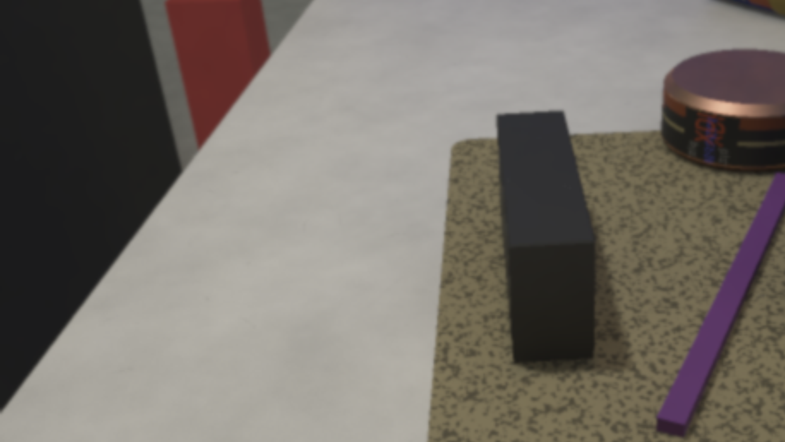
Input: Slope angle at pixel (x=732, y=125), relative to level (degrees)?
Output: 90
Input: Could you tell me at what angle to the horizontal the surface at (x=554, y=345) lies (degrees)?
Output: 90
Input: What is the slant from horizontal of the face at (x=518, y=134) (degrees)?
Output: 0
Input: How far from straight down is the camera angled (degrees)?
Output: 62
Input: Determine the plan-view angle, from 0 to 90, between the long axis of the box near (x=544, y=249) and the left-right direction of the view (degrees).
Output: 87
